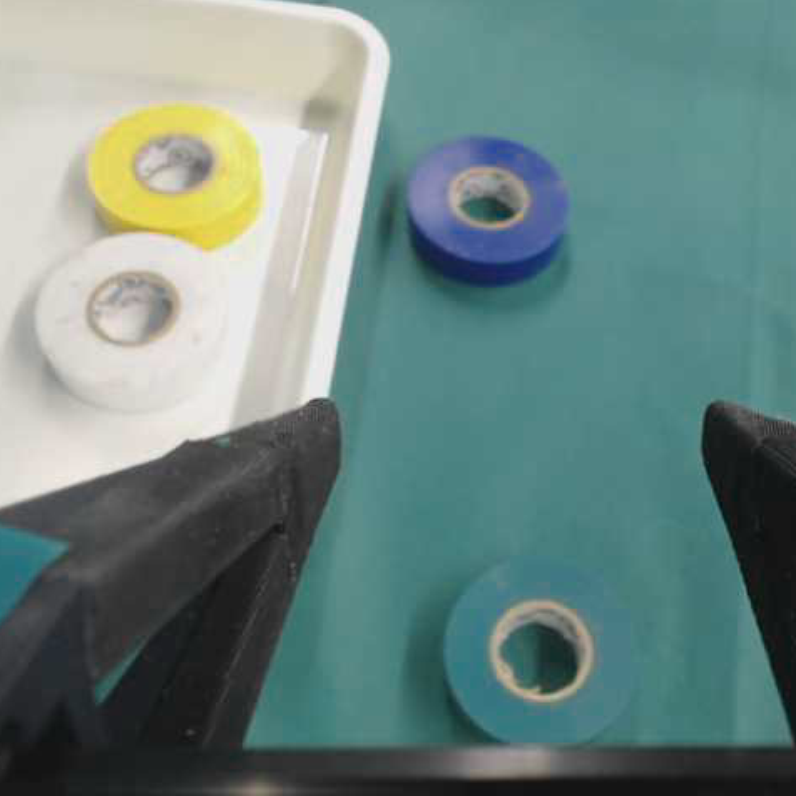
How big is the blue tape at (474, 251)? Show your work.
Real size ≈ 7.3 cm
Edges: (408, 211), (567, 211)
Size in pixels = 567 - 408 = 159 px
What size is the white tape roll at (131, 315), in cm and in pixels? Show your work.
Real size ≈ 7.4 cm
Edges: (38, 309), (222, 332)
Size in pixels = √((222 - 38)² + (332 - 309)²) = 185 px
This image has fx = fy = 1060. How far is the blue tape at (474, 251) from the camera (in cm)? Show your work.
Depth = focal length × real size / size in pixels = 1060 × 7.3 / 159 = 48.7 cm
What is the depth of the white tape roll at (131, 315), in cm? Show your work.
Depth = focal length × real size / size in pixels = 1060 × 7.4 / 185 = 42.4 cm
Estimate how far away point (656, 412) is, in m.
0.466
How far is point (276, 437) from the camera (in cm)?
14.2
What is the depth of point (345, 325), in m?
0.470
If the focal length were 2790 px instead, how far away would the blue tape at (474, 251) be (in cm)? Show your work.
Depth = focal length × real size / size in pixels = 2790 × 7.3 / 159 = 128.1 cm
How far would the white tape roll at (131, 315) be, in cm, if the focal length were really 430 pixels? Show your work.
Depth = focal length × real size / size in pixels = 430 × 7.4 / 185 = 17.2 cm
